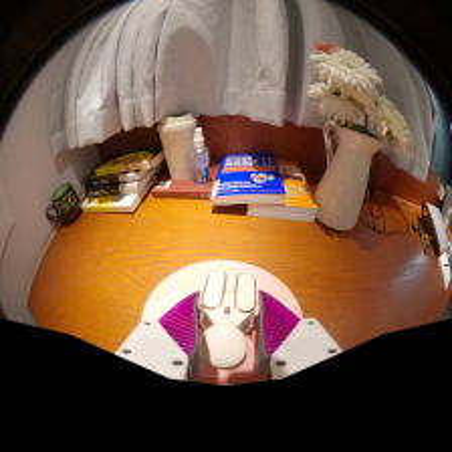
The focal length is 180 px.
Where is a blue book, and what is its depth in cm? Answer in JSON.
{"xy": [253, 178], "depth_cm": 37.1}
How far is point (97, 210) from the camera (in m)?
0.382
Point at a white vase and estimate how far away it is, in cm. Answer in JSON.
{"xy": [340, 194], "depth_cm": 29.4}
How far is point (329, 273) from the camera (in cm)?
26.3
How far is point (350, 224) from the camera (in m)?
0.319
